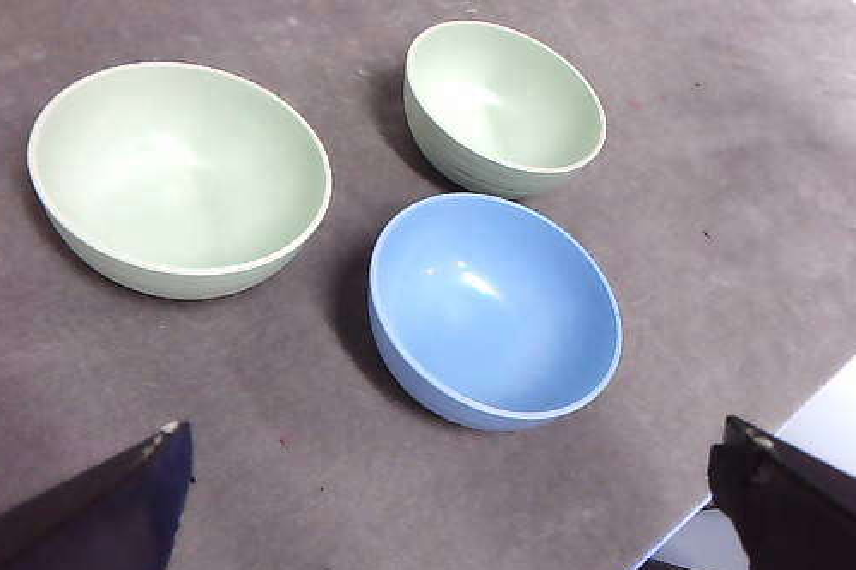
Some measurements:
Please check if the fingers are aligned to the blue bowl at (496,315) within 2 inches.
Nope.
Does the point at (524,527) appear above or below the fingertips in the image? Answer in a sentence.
The point at (524,527) appears below the fingertips in the image.
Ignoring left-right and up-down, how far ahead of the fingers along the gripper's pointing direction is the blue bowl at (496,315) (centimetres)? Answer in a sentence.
Along the gripper's pointing direction, the blue bowl at (496,315) lies ahead of the fingertips by 30.3 centimetres.
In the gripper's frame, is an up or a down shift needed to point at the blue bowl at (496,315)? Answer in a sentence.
In the tool frame, pointing straight at the blue bowl at (496,315) requires the gripper to move down.
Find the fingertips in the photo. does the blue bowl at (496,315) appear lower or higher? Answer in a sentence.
The blue bowl at (496,315) is higher in the photo.
